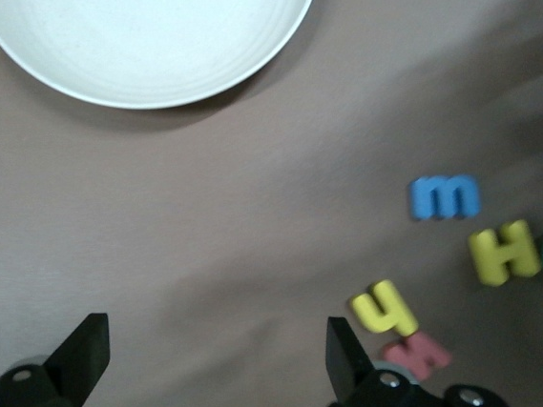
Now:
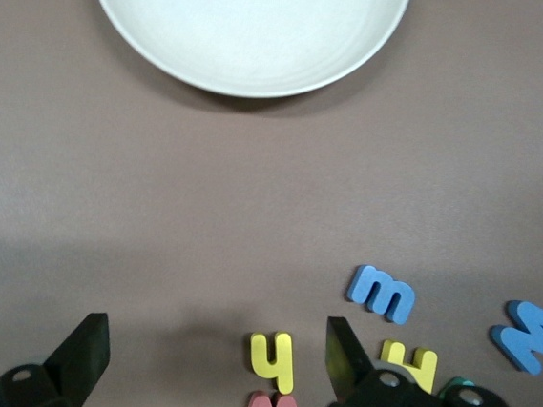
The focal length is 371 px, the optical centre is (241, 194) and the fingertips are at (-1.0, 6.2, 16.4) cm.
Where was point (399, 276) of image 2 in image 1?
[452, 172]
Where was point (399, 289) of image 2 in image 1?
[457, 184]
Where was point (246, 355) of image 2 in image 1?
[357, 320]
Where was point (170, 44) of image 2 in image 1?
[121, 81]
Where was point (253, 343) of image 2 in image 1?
[356, 307]
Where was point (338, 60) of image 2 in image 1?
[284, 8]
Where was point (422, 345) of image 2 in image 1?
[505, 221]
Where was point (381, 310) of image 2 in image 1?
[451, 212]
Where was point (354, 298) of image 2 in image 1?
[420, 216]
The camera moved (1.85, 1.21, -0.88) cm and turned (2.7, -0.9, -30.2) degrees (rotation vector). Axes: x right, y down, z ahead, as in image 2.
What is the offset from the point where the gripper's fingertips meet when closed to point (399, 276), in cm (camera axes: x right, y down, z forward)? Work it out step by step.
Same point in image 1: (452, 172)
Lens distortion: small
With the camera's turn undone = (452, 172) rotated by (-2.7, 0.9, 30.2) degrees = (438, 301)
Disparity in x = 438 - 399 = 39 px
Pixels from centre = 438 - 241 = 197 px
Depth = (focal length * move right - pixels from centre * move ahead) / disparity = (371 * 1.85 - 197 * (-0.88)) / 39 = (686.35 - (-173.36)) / 39 = 859.71 / 39 = 22.0 cm
Right of the camera = (x - centre x) * depth / focal length = (399 - 241) * 22.0 / 371 = 9.4 cm
Down from the camera = (y - centre y) * depth / focal length = (276 - 194) * 22.0 / 371 = 4.9 cm
Offset = (right, down, depth) - fingertips = (9.4, 4.9, 22.0) - (-1.0, 6.2, 16.4) = (10.4, -1.3, 5.6) cm
Is that point where the fingertips would close? no
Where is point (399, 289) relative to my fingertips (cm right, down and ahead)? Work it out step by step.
Same point in image 1: (457, 184)
Lens distortion: small
With the camera's turn undone = (457, 184) rotated by (-2.7, 0.9, 30.2) degrees = (437, 314)
Disparity in x = 437 - 399 = 38 px
Pixels from centre = 437 - 241 = 196 px
Depth = (focal length * move right - pixels from centre * move ahead) / disparity = (371 * 1.85 - 196 * (-0.88)) / 38 = (686.35 - (-172.48)) / 38 = 858.83 / 38 = 22.6 cm
Right of the camera = (x - centre x) * depth / focal length = (399 - 241) * 22.6 / 371 = 9.6 cm
Down from the camera = (y - centre y) * depth / focal length = (289 - 194) * 22.6 / 371 = 5.8 cm
Offset = (right, down, depth) - fingertips = (9.6, 5.8, 22.6) - (-1.0, 6.2, 16.4) = (10.6, -0.4, 6.2) cm
Is that point where the fingertips would close? no
